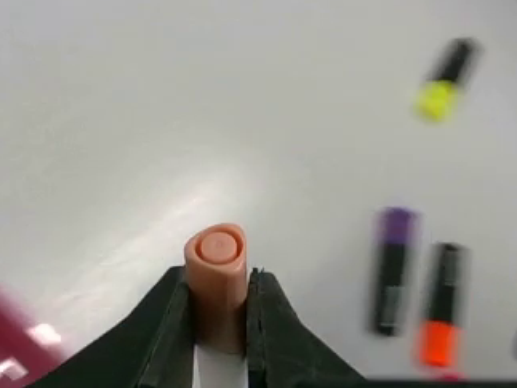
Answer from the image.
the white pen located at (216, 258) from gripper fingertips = 1.2 inches
